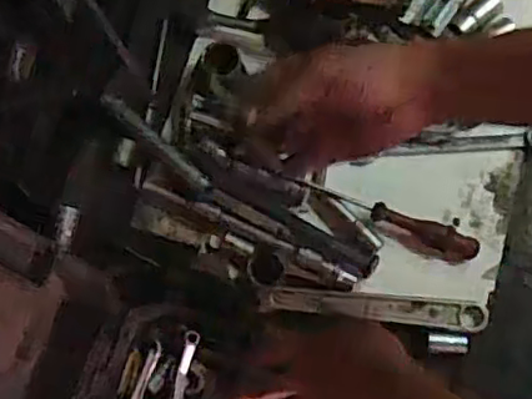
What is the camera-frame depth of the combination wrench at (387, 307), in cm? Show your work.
Edges: (257, 297), (488, 318)
Actual size across the line of sight ≈ 22.3 cm
Size in the image = √((488 − 257)² + (318 − 297)²) = 232 px
Focal length ≈ 750 px
Distance = focal length × actual size ÷ size in the image = 750 × 22.3 ÷ 232 = 72.1 cm
